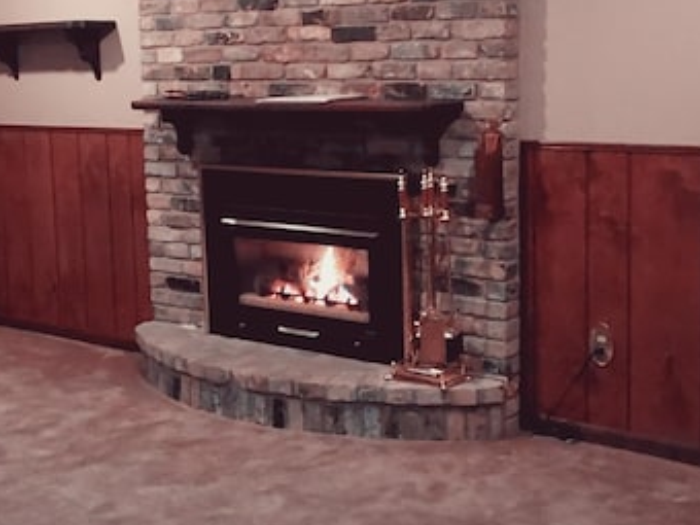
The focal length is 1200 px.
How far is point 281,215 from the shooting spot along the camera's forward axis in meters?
4.51

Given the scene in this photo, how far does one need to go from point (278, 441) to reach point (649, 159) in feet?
5.02

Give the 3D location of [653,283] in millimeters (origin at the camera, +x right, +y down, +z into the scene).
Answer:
(962, 64, 3862)

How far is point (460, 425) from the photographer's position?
13.3ft

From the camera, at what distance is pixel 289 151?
448cm

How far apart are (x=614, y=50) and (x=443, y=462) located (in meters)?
1.42

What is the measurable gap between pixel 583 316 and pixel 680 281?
1.19ft

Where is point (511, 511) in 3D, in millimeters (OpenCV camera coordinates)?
(459, 709, 3474)

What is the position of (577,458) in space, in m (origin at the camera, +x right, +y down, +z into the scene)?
(0.73, 0.63, 3.92)

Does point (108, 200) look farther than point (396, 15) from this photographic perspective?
Yes

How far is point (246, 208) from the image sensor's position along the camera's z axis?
462cm

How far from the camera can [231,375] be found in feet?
14.0

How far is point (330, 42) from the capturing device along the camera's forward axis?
4.33 meters

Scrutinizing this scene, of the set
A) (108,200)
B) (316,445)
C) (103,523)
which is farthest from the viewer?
(108,200)

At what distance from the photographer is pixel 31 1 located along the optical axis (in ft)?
17.8

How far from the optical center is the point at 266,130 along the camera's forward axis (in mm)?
4503

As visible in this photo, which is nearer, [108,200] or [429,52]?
[429,52]

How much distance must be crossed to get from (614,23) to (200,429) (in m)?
1.96

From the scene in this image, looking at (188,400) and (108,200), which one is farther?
(108,200)

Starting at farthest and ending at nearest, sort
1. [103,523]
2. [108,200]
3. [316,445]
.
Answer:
[108,200] > [316,445] > [103,523]

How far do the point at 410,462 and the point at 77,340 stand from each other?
87.1 inches

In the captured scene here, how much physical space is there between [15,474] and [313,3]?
6.40 ft

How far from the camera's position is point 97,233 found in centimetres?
539
